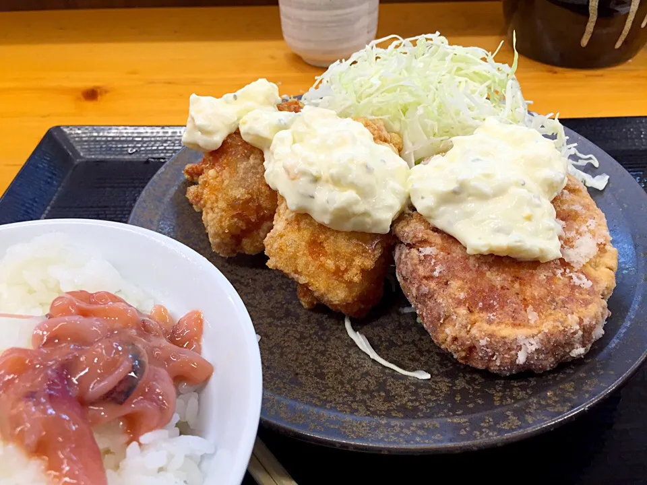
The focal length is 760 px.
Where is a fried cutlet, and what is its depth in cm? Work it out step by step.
Location: (512, 291)
Endpoints: (407, 297), (613, 285)
Size in pixels = sqrt((613 - 407)^2 + (297 - 285)^2) = 206 px
Real size ≈ 8.5 cm
Depth = focal length * real size / size in pixels = 760 * 8.5 / 206 = 31.4 cm
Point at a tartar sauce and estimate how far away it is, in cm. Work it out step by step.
Location: (329, 168)
Endpoints: (244, 118), (401, 211)
Size in pixels = sqrt((401 - 244)^2 + (211 - 118)^2) = 182 px
Real size ≈ 8.0 cm
Depth = focal length * real size / size in pixels = 760 * 8.0 / 182 = 33.4 cm
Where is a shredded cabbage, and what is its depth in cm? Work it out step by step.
Location: (434, 94)
Endpoints: (323, 73), (606, 178)
Size in pixels = sqrt((606 - 323)^2 + (178 - 73)^2) = 302 px
Real size ≈ 16.0 cm
Depth = focal length * real size / size in pixels = 760 * 16.0 / 302 = 40.3 cm
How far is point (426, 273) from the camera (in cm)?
32.2
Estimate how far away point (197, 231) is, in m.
0.390
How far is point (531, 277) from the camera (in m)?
0.313
